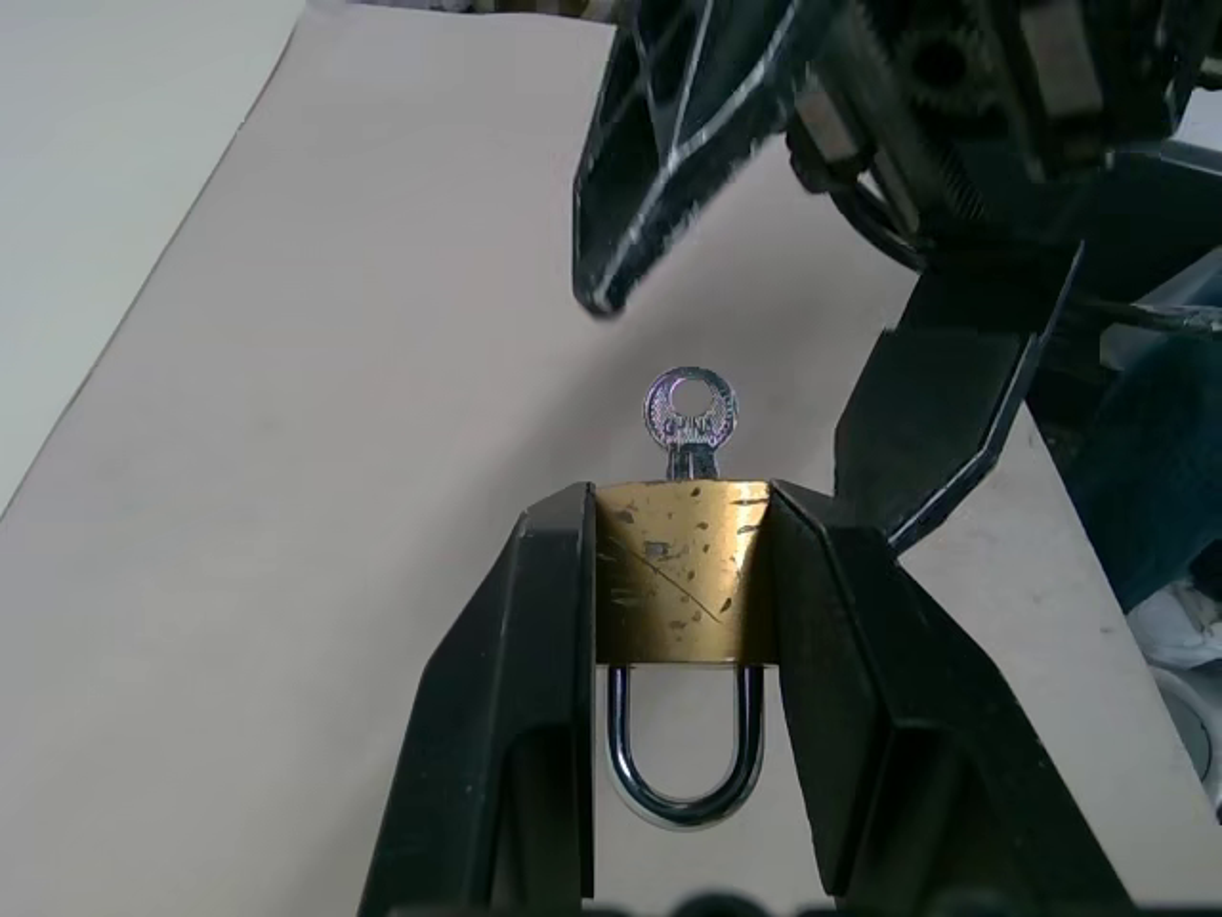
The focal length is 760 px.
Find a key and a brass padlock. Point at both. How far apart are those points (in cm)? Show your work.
Key: pixel (688, 417), depth ≈ 11.5 cm
Brass padlock: pixel (684, 568), depth ≈ 9.6 cm
Offset in the image plane ≈ 2.0 cm
Depth offset = 11.5 − 9.6 = 1.9 cm
Distance = √(offset in the image plane² + depth offset²) = √(2.0² + 1.9²) = 2.8 cm
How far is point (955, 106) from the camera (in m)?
0.119
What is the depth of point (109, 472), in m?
0.255
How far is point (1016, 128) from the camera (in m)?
0.107
